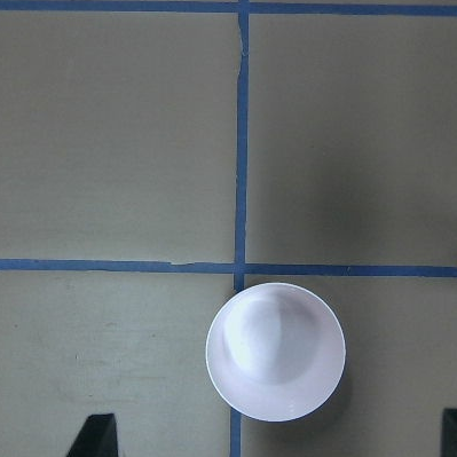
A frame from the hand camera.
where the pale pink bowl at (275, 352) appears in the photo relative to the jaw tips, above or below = Above.
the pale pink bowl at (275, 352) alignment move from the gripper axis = Right 2.3 cm / down 8.8 cm.
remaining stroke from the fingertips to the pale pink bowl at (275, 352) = 31.7 cm.
